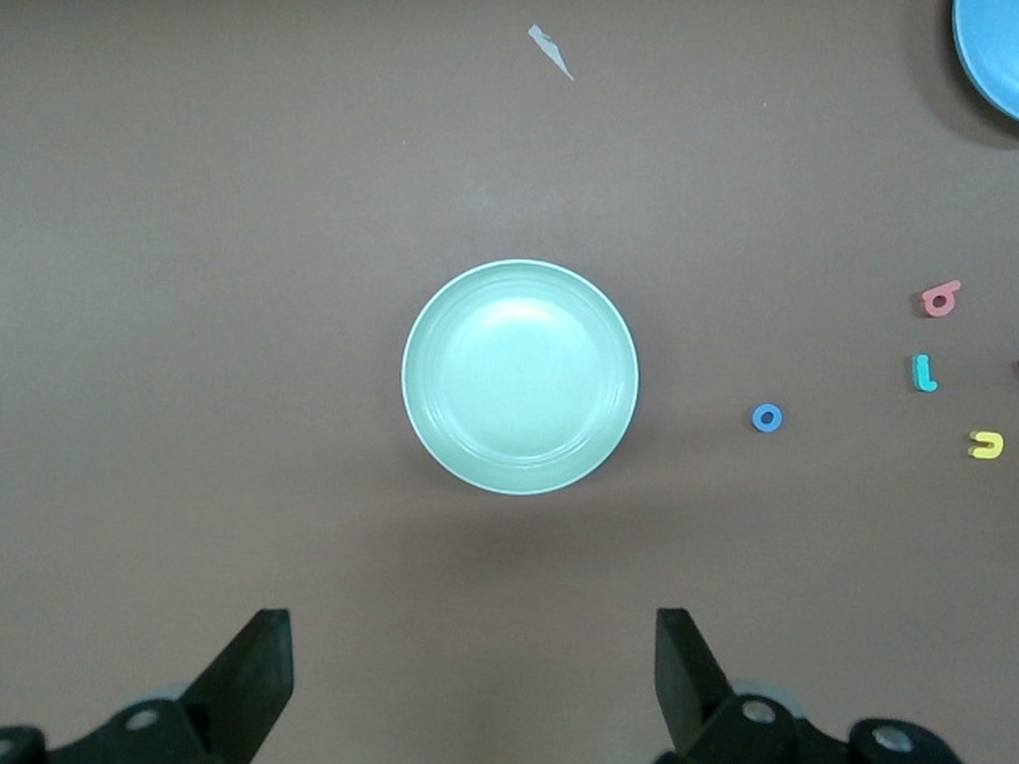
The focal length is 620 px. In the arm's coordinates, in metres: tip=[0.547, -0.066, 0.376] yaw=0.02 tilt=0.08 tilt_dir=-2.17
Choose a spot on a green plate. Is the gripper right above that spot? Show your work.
Green plate: at (521, 378)
Spot straight below the gripper: (523, 393)
Gap right in the picture ≈ -0.002 m
Gap up in the picture ≈ 0.014 m
Picture right, in the arm's axes = (cos(yaw), sin(yaw)) = (cos(0.02), sin(0.02)) = (1.000, 0.020)
Picture up, in the arm's axes = (-sin(yaw), cos(yaw)) = (-0.020, 1.000)
Move = gap right × picture right + gap up × picture up = -0.002 × (1.000, 0.020) + 0.014 × (-0.020, 1.000) = (-0.002, 0.014) m
Target = tip + move = (0.547, -0.066) + (-0.002, 0.014) = (0.545, -0.052) m
Distance to move = √((-0.002)² + 0.014²) = 0.014 m
Lined up (within 0.02 m)? 0.014 < 0.02, so yes
